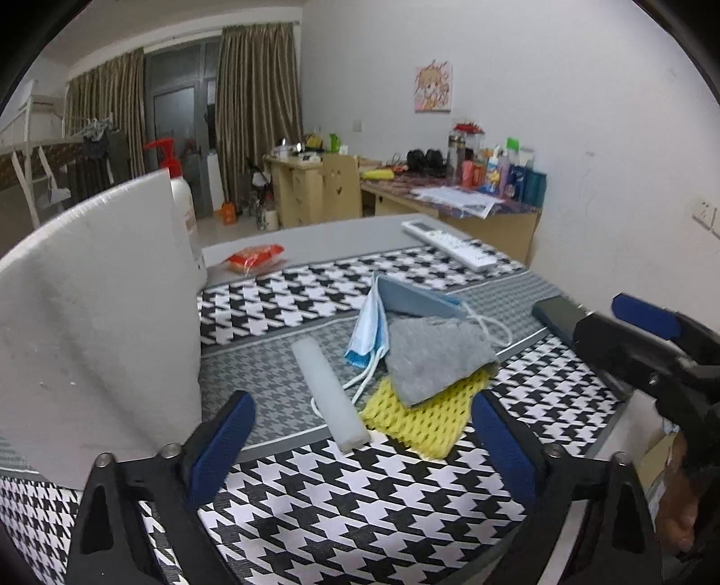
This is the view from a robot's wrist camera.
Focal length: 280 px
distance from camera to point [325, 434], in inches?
6.8in
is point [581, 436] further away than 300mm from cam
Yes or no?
no
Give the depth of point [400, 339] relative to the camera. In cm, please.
21.1cm
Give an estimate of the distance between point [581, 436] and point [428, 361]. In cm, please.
15.0cm
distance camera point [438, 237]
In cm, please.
41.5cm
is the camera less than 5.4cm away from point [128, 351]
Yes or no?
no
